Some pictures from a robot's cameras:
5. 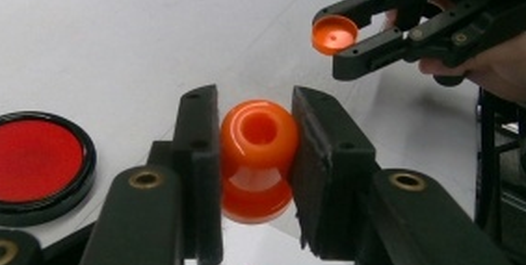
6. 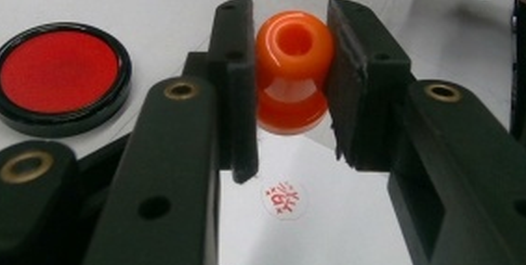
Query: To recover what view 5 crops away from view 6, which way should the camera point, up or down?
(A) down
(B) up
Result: A
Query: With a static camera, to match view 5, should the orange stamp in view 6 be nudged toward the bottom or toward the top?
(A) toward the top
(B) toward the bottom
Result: B
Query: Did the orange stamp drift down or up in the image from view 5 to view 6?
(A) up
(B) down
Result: A
